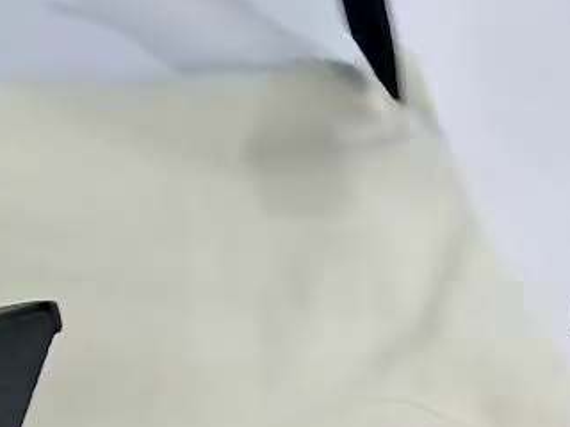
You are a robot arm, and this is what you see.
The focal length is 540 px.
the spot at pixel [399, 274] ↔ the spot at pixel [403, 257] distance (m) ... 0.011
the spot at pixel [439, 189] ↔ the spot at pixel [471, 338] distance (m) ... 0.082
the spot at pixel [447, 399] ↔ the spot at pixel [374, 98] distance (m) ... 0.159
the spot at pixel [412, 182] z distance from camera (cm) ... 27.7
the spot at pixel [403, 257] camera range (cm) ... 24.9
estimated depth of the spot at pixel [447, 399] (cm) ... 22.2
